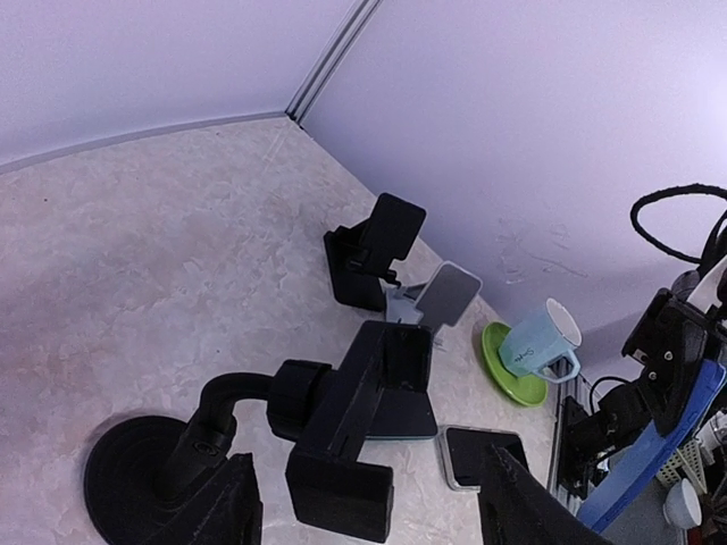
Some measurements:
Pixel x=218, y=350 is at a depth of 332 millimetres.
Along the camera's viewing axis, pixel x=677, y=429 is 166 millimetres out.
Between pixel x=590, y=359 and pixel x=661, y=301, the nearer to the camera turns out to be pixel x=661, y=301.
Relative to the camera, pixel x=626, y=184 sits at a depth of 568 millimetres.
Pixel x=316, y=305 lies at roughly 439 millimetres from the camera.
The actual distance between pixel x=218, y=350 and pixel x=661, y=301 is close to 357 millimetres.
